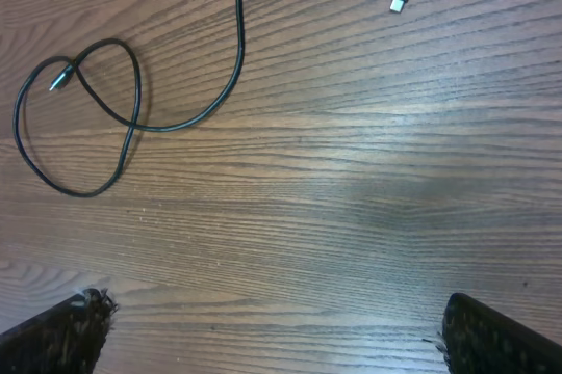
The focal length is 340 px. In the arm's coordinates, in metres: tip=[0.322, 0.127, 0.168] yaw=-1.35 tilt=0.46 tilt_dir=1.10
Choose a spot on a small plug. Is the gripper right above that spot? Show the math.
Small plug: pixel (66, 76)
Spot straight below the gripper: (365, 200)
Offset right in the picture ~ -0.314 m
Offset up in the picture ~ 0.111 m
Picture right, in the arm's axes = (cos(yaw), sin(yaw)) = (cos(-1.35), sin(-1.35)) = (0.219, -0.976)
Picture up, in the arm's axes = (-sin(yaw), cos(yaw)) = (0.976, 0.219)
Move = offset right * picture right + offset up * picture up = -0.314 * (0.219, -0.976) + 0.111 * (0.976, 0.219) = (0.040, 0.331) m
Target = tip + move = (0.322, 0.127) + (0.040, 0.331) = (0.362, 0.458) m
Distance to move = sqrt(0.040**2 + 0.331**2) = 0.333 m
Lined up (within 0.02 m)? 0.333 >= 0.02, so no
